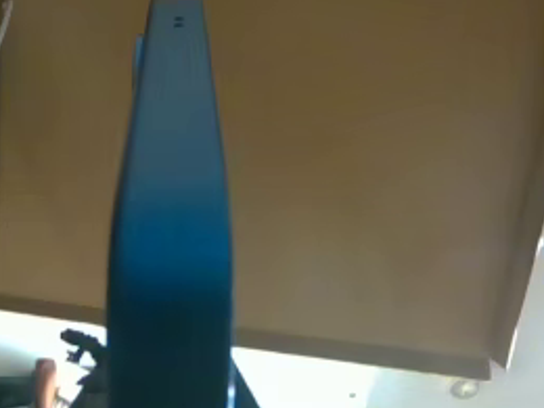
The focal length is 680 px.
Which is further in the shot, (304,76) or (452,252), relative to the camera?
(452,252)

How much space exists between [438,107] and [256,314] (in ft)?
1.301

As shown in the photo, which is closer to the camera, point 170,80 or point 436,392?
point 170,80

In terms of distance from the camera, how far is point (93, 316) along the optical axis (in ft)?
3.337

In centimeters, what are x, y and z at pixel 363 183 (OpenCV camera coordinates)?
(12.4, -3.1, 98.2)

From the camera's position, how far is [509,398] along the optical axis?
2935 mm

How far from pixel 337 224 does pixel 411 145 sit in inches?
5.94

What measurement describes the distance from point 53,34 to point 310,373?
7.179 ft

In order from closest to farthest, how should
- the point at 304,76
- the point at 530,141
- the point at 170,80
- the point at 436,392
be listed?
the point at 170,80, the point at 304,76, the point at 530,141, the point at 436,392

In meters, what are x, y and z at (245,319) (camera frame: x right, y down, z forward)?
(-0.043, 0.170, 1.040)

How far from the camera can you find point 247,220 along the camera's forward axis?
98.6cm

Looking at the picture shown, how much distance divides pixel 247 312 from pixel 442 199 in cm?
32.5

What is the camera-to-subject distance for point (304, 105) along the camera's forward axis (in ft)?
3.079

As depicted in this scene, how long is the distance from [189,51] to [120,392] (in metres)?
0.052

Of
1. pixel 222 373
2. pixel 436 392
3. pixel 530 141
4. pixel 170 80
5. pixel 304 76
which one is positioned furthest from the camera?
pixel 436 392

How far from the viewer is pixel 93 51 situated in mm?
893

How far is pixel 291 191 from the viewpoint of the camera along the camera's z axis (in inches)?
38.45

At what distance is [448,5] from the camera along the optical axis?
918 millimetres

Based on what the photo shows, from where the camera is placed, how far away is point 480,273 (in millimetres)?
1045

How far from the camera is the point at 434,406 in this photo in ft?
9.578

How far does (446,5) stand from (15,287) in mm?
734

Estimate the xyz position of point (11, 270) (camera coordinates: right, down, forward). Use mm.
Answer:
(-391, 101, 990)

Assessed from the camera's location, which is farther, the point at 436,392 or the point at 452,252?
the point at 436,392
